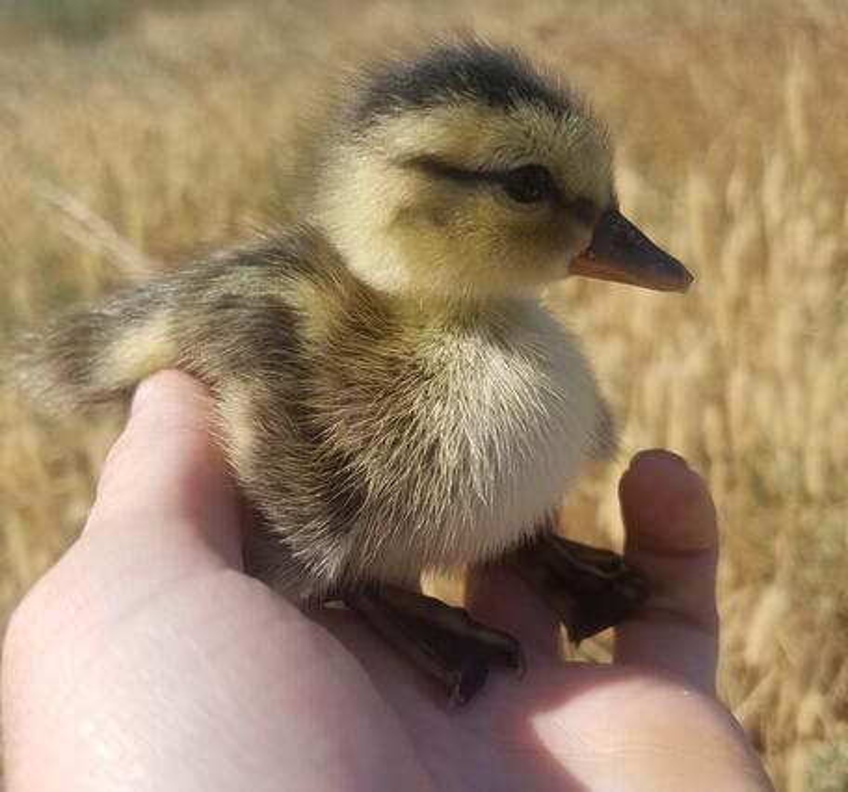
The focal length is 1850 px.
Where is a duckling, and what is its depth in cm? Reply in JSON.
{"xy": [404, 354], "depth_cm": 27.5}
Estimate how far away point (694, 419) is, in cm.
37.6
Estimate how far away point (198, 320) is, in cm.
27.8
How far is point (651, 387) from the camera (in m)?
0.379
